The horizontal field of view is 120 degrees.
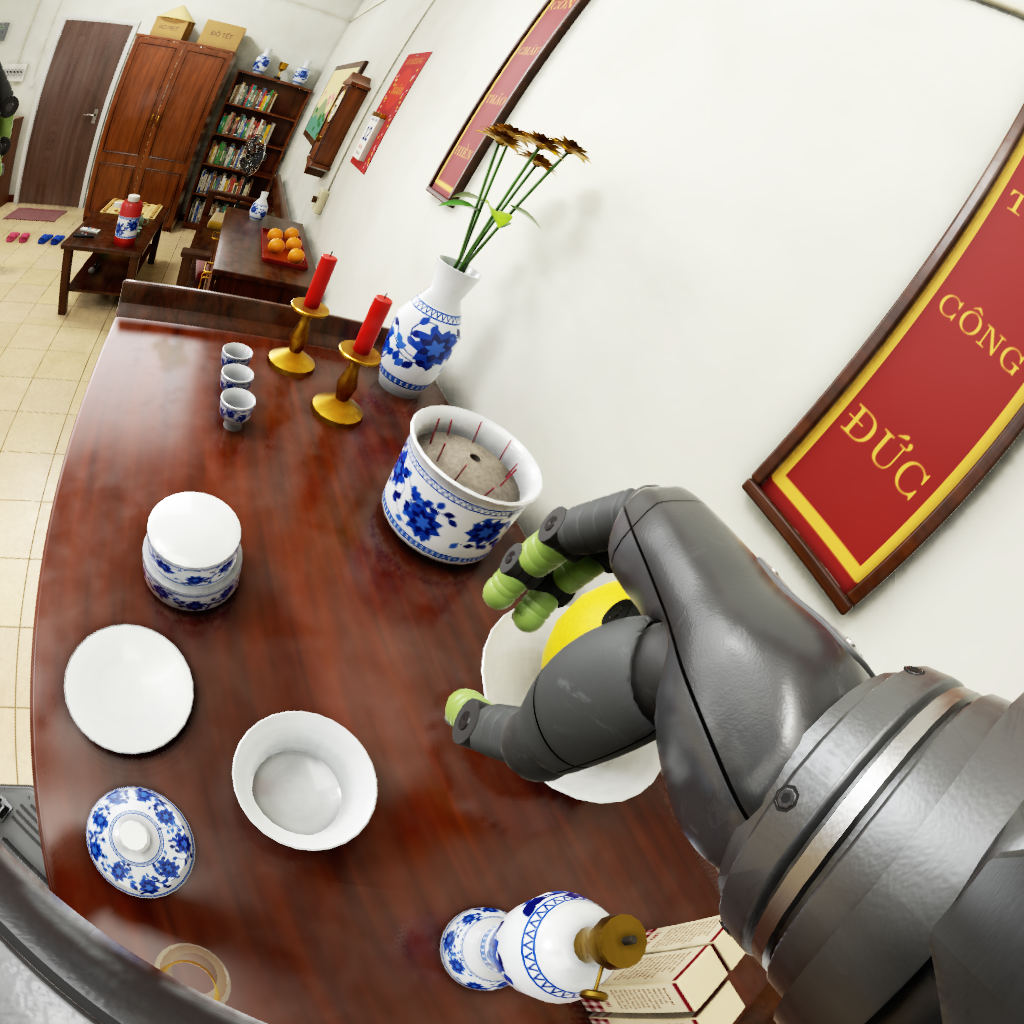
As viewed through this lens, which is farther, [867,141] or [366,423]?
[366,423]

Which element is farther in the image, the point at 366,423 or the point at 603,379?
the point at 366,423

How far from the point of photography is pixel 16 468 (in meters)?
1.346

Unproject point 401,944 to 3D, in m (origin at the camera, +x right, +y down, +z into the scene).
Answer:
(-0.082, 0.321, 0.258)

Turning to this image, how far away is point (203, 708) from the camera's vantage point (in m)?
0.315

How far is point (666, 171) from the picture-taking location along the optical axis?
0.548 m

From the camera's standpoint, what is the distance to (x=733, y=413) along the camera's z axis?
0.495 meters

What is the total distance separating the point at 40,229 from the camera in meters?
2.392

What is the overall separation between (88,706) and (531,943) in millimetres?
347

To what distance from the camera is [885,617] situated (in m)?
0.359

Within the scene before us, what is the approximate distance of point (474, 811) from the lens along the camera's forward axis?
375 mm

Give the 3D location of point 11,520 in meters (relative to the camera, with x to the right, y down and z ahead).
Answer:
(-1.990, 0.034, 1.219)

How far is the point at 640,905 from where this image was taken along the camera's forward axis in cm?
36.4

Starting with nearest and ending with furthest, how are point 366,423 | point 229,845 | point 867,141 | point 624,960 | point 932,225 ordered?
point 624,960, point 229,845, point 932,225, point 867,141, point 366,423

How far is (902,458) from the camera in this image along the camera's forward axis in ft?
1.125

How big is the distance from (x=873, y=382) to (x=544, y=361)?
1.572 ft

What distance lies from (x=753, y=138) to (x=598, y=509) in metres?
0.620

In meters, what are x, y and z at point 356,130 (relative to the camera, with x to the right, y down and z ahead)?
(-0.716, -1.757, 1.700)

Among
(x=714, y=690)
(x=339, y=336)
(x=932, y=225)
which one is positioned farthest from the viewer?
(x=339, y=336)

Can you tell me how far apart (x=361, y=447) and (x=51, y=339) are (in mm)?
2955

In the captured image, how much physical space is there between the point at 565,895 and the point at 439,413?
1.687 feet

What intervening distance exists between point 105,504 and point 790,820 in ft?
1.812

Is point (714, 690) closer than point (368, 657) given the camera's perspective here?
Yes
